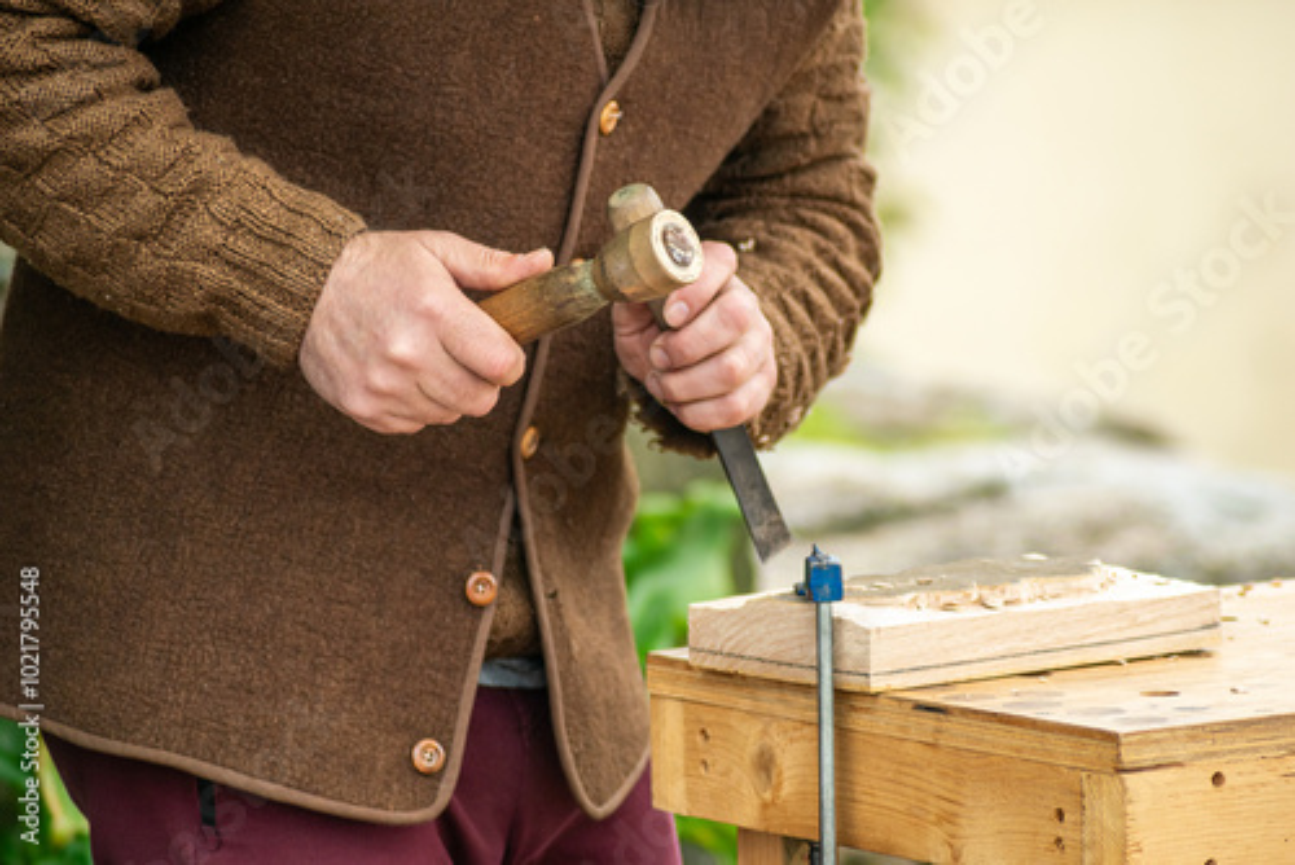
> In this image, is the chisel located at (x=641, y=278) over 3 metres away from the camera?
no
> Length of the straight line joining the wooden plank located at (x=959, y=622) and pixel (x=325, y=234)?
0.41 metres
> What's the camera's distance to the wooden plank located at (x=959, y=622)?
1.30 metres
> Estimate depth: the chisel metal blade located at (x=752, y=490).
1.44 metres
